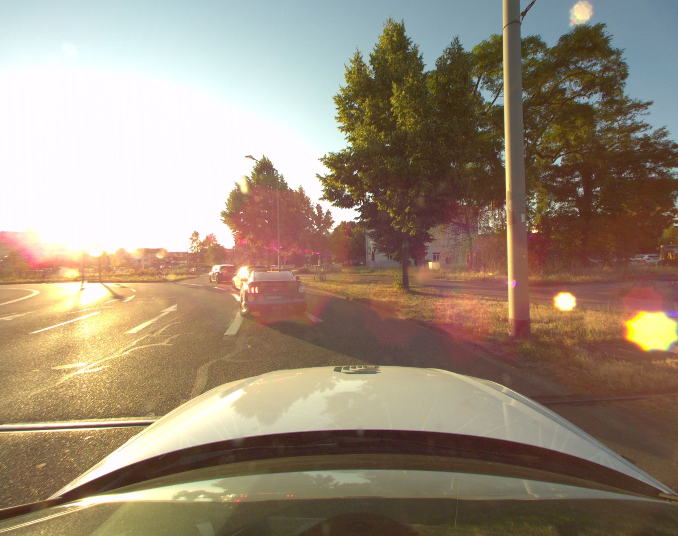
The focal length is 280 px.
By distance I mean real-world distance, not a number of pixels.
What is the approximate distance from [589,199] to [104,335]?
26377 millimetres

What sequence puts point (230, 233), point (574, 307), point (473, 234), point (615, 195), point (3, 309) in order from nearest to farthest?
point (574, 307) → point (3, 309) → point (615, 195) → point (473, 234) → point (230, 233)

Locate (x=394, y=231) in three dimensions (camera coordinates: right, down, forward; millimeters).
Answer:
(4935, -3161, 24215)

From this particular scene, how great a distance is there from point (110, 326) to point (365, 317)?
236 inches

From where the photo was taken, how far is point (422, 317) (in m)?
6.66

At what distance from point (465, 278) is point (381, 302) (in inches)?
408

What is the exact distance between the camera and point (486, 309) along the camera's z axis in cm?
714

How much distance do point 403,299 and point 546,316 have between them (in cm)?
411

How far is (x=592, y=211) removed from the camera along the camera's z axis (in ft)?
61.5

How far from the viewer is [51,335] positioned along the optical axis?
20.0ft

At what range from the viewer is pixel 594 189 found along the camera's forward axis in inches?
756

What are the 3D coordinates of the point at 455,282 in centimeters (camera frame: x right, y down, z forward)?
(671, 80, 1582)

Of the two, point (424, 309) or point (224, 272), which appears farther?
point (224, 272)

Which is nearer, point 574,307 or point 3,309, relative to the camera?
point 574,307

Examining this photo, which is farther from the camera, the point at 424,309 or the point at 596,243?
the point at 596,243

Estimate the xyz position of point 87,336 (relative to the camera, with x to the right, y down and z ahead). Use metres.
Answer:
(-5.06, 1.35, 5.97)

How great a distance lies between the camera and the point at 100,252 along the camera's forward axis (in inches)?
1325

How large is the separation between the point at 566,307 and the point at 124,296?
56.5 feet

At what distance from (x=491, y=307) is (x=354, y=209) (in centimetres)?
896

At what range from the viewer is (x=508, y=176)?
480 centimetres

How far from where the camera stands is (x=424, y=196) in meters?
9.44

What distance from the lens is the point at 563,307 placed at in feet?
23.7

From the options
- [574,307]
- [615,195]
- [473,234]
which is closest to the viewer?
[574,307]
